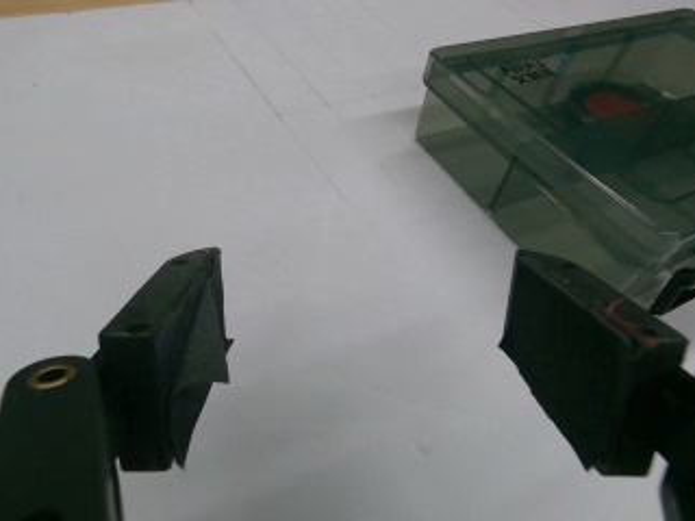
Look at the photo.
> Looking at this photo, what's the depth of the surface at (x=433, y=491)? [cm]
14.0 cm.
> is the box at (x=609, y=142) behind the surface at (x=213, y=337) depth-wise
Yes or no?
Yes.
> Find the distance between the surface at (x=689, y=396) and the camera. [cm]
6.8 cm.
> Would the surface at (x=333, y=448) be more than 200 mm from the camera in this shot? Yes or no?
No.
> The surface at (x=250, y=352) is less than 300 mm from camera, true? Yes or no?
Yes.
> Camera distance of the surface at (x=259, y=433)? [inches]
5.6 in.
